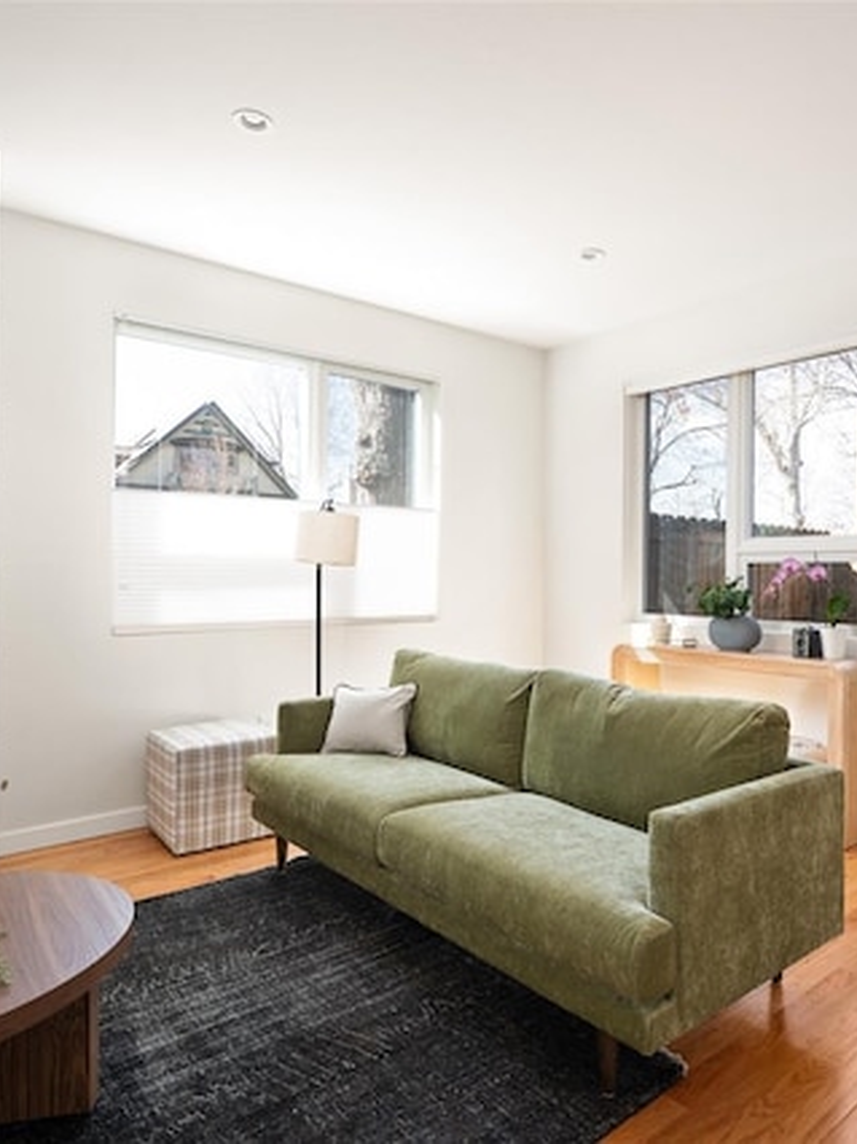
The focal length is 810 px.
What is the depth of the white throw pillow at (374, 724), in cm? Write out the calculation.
Edge pixels: (322, 752), (417, 686)
Real span ~ 47.3 cm
Span in the image = sqrt((417 - 322)**2 + (752 - 686)**2) = 116 px
Distance from the camera = focal length * real span / span in the image = 810 * 47.3 / 116 = 330.3 cm
